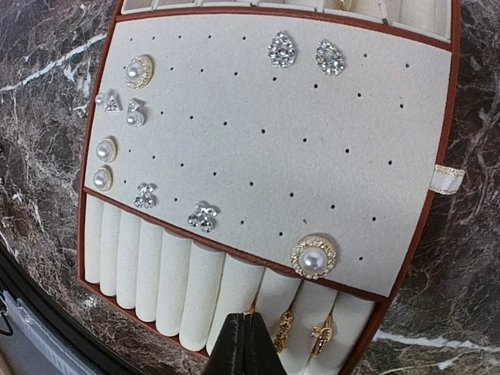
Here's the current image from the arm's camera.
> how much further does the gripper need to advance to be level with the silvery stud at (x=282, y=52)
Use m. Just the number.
0.033
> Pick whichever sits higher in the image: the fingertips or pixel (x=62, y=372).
the fingertips
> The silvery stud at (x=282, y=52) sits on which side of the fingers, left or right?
right
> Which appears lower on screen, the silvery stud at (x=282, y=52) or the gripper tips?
the gripper tips
